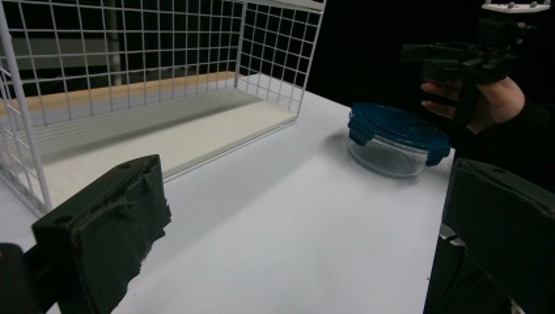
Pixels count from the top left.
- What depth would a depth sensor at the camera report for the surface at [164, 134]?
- It's about 36.7 cm away.
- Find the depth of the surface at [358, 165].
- About 43.0 cm.
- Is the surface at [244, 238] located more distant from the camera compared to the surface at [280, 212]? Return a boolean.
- False
